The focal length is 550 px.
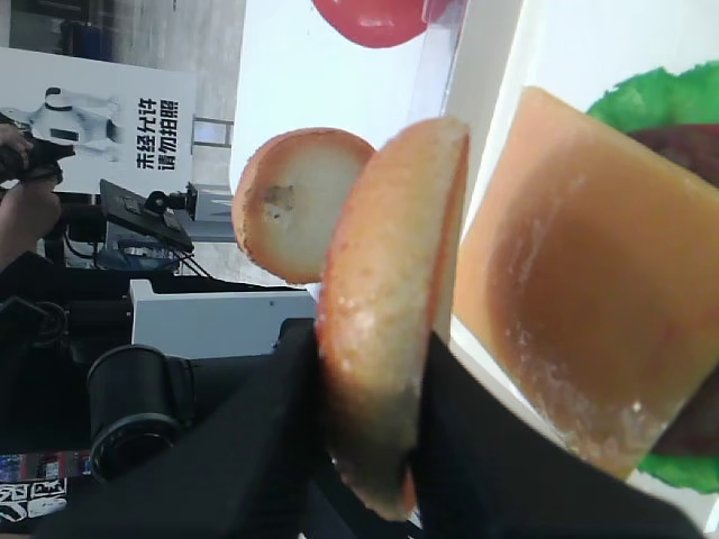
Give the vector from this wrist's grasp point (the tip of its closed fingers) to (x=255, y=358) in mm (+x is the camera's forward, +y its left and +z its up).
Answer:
(342, 90, -65)

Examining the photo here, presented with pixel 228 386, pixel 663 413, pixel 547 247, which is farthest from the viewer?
pixel 228 386

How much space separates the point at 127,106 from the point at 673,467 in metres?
2.983

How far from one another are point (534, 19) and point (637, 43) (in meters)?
0.057

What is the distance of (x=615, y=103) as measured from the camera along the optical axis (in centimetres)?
18.0

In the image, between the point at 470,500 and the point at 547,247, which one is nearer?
the point at 470,500

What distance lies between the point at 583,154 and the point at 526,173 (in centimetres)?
2.1

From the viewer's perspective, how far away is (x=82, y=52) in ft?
17.654

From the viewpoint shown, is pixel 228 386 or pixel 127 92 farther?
pixel 127 92

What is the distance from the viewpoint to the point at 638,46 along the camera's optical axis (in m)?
0.200

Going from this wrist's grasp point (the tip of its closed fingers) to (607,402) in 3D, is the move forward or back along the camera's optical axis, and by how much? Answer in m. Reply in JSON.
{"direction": "forward", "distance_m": 0.028}

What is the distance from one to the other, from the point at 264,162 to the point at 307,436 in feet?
0.694

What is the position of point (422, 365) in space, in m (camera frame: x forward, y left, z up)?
(0.096, -0.011, -0.020)

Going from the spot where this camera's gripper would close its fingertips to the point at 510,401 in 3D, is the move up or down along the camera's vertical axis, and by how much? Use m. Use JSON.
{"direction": "down", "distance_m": 0.044}

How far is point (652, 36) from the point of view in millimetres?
195

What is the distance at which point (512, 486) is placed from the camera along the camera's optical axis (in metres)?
0.062

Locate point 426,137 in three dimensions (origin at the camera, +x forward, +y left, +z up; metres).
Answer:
(0.112, -0.013, 0.023)

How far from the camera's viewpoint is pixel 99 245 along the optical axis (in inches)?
62.08

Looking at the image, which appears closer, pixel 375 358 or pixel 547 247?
pixel 375 358

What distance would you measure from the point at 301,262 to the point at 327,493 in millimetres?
224

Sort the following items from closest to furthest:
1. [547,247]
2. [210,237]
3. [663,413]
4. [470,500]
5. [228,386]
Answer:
[470,500]
[663,413]
[547,247]
[228,386]
[210,237]

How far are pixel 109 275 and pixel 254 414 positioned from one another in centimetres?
106.3

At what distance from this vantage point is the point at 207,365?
43.7 centimetres

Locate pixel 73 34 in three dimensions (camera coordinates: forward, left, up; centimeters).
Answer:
(530.8, 277.5, 209.4)

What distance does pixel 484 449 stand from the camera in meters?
0.072

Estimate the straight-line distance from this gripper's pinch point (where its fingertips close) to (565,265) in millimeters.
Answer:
74

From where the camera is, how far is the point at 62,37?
526.5 centimetres
